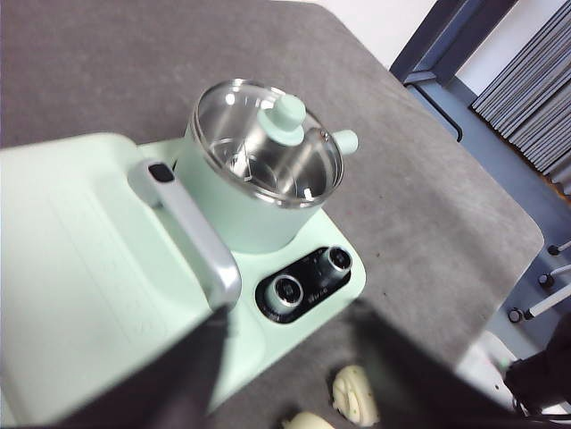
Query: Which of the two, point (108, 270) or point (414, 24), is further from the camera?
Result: point (414, 24)
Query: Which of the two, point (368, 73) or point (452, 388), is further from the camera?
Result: point (368, 73)
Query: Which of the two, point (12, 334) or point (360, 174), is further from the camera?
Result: point (360, 174)
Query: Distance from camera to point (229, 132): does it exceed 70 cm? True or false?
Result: false
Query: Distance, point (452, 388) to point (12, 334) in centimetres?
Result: 27.5
